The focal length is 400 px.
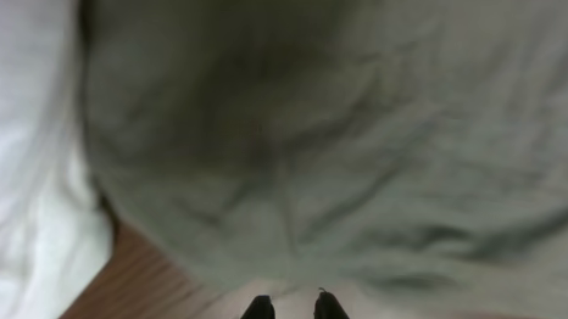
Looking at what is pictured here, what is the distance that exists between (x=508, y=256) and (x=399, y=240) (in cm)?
5.1

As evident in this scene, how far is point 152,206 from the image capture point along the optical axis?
17.4 cm

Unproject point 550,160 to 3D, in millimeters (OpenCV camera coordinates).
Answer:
(117, 0, 169)

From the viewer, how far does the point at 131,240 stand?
179mm

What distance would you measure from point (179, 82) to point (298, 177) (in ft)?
0.21

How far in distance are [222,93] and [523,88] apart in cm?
12.4

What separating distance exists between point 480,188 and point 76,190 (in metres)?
0.17

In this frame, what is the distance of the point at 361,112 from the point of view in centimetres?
17.0

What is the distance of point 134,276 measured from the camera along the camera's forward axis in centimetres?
18.2

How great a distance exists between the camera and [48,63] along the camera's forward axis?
0.15 meters

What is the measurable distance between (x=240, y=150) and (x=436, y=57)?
90mm

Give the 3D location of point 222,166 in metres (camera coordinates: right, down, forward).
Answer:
(-0.027, 0.003, 0.174)

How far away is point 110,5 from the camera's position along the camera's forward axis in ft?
0.55

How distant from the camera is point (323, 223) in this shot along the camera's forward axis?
0.18 meters

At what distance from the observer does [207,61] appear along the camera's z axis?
0.556 feet

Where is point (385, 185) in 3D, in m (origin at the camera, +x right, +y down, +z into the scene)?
(0.045, 0.012, 0.173)

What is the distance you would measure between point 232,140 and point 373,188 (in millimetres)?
65

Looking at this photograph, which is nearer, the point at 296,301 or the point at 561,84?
the point at 561,84

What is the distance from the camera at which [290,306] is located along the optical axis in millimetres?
181
